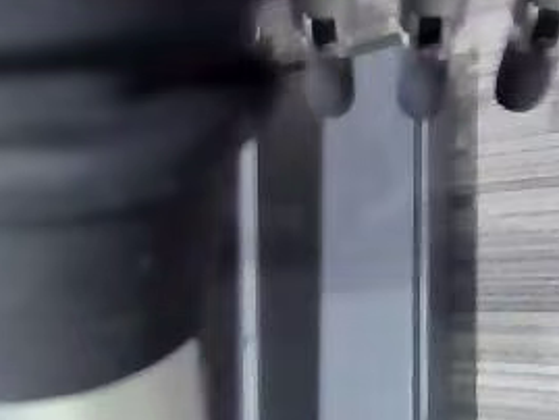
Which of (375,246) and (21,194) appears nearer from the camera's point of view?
(21,194)

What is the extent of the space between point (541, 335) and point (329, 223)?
0.221m

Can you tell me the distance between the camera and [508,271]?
0.590 m

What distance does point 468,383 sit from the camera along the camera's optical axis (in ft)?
1.983

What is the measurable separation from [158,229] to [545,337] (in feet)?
1.885

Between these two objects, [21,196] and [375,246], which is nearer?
[21,196]

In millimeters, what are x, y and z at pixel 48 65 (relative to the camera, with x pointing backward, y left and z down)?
(-51, 18, -11)

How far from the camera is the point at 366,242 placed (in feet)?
1.814

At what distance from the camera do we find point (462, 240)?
620 millimetres

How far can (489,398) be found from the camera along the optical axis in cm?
59.0

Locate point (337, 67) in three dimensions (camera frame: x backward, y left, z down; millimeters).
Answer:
(-171, -16, -38)

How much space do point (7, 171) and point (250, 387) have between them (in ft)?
1.902

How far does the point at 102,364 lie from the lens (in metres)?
0.069

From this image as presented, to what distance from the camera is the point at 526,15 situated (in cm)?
12.5

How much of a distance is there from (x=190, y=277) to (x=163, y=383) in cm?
1.3

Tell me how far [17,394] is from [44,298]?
13 mm

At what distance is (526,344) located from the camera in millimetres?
575

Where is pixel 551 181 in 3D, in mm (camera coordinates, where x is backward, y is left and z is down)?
(-573, -253, -26)

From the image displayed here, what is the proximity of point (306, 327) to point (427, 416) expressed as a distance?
13.2 centimetres

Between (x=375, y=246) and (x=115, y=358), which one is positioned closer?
(x=115, y=358)

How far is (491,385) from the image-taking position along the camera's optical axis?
0.591 m
